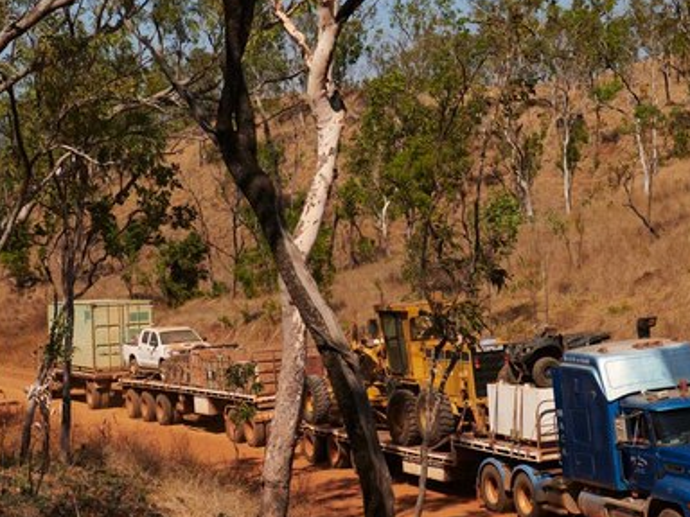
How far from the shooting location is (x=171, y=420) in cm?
2940

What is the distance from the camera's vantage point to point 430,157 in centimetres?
3567

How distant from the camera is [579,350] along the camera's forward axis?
16.8 metres

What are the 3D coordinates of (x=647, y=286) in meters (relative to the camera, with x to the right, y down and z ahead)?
(7.90, 0.72, 30.80)

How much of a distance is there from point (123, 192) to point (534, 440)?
9225 mm

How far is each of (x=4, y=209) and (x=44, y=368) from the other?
414 cm

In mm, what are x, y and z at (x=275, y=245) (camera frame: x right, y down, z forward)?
(-425, -83, 6950)

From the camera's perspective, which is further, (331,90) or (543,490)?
(543,490)

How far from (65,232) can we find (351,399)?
44.6 ft

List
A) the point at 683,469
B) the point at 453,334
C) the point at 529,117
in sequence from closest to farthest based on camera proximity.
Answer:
the point at 453,334 < the point at 683,469 < the point at 529,117

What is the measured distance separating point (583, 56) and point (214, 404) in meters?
30.0

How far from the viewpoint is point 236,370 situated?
2669 centimetres

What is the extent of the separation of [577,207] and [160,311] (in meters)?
18.1

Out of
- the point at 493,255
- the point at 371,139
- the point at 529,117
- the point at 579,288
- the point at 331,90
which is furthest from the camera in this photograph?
the point at 529,117

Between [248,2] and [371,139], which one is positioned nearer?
[248,2]

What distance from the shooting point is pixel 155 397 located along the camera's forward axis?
1180 inches

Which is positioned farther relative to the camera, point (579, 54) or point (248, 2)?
point (579, 54)

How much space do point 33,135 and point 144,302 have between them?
14.4m

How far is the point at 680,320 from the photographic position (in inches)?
1075

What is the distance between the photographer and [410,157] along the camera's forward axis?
37723 millimetres

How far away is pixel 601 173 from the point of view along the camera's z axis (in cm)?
5925

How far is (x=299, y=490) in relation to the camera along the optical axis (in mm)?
20720

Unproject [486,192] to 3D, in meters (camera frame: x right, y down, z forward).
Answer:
(6.89, -3.25, 57.07)
